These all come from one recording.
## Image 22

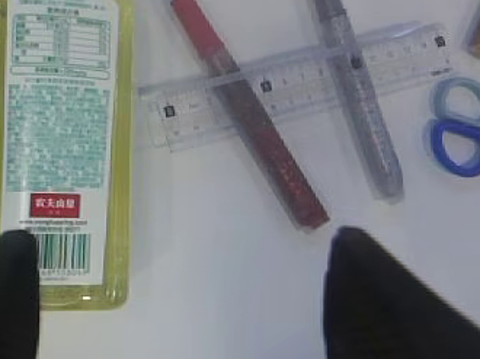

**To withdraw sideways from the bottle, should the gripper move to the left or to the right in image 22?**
right

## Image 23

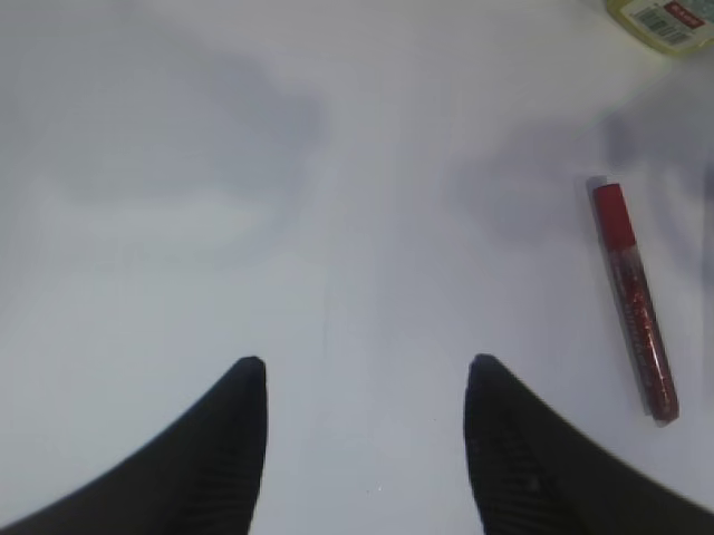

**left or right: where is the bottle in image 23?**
right

